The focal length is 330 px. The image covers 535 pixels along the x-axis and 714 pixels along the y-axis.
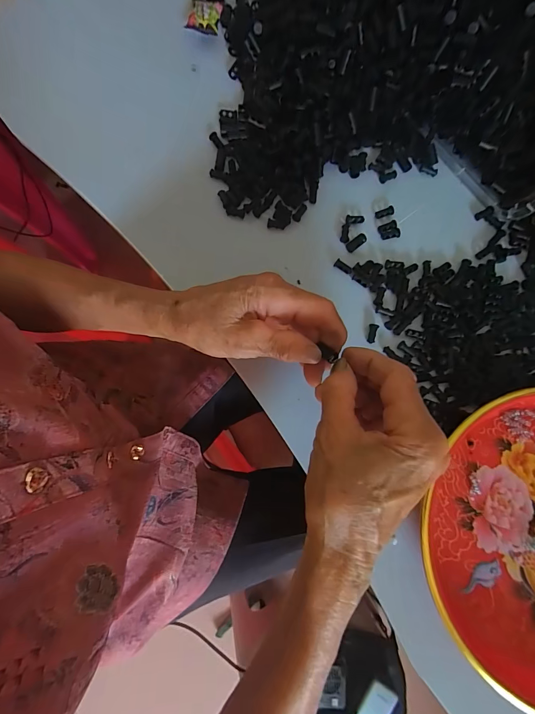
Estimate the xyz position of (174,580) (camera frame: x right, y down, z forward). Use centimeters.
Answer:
(-10.4, 25.0, 37.1)

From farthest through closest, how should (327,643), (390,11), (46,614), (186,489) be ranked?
(186,489), (390,11), (46,614), (327,643)

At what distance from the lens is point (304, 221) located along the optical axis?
0.304 meters

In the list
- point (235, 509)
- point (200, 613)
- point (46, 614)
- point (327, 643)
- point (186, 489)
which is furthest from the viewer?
point (200, 613)

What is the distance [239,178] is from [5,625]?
1.136 feet

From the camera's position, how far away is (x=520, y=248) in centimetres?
30.4

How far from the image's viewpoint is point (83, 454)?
22.8 centimetres

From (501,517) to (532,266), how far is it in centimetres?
22.0

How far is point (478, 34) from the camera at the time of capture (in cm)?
27.4

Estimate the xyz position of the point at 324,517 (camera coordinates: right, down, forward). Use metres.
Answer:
(0.029, 0.081, 0.167)

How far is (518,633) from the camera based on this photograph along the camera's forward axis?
9.71 inches

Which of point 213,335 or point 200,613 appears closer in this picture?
point 213,335

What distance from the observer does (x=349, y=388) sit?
20.0cm

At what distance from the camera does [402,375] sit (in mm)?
192

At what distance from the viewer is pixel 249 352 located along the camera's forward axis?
221 mm

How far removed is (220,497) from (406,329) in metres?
0.318

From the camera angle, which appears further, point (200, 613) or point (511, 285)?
point (200, 613)

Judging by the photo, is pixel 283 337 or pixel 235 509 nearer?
pixel 283 337

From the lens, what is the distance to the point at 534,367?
0.286 metres

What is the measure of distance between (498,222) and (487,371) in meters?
0.141

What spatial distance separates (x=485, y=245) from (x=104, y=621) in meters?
0.410

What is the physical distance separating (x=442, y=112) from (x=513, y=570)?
15.33 inches

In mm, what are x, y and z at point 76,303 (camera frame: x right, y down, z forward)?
(-155, -43, 271)
